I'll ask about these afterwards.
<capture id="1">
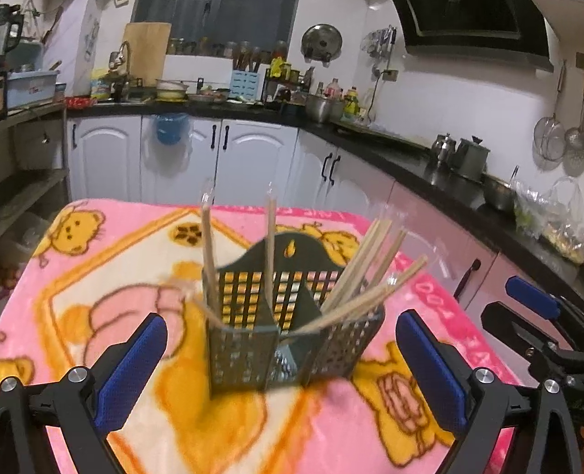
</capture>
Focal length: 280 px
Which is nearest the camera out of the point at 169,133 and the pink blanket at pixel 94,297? The pink blanket at pixel 94,297
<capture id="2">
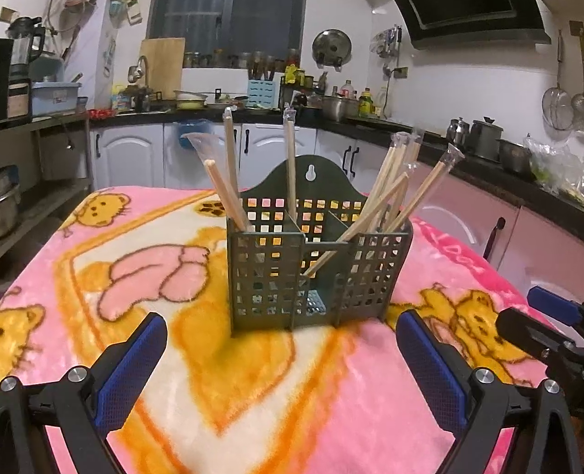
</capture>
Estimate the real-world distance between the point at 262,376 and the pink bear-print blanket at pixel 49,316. 249 millimeters
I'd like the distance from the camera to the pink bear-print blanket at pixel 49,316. 221 millimeters
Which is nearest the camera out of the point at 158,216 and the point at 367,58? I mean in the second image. The point at 158,216
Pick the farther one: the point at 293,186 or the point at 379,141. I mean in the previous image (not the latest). The point at 293,186
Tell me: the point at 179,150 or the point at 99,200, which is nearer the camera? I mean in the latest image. The point at 99,200
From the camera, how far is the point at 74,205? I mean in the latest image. 1158 millimeters
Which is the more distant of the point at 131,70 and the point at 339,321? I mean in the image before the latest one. The point at 131,70
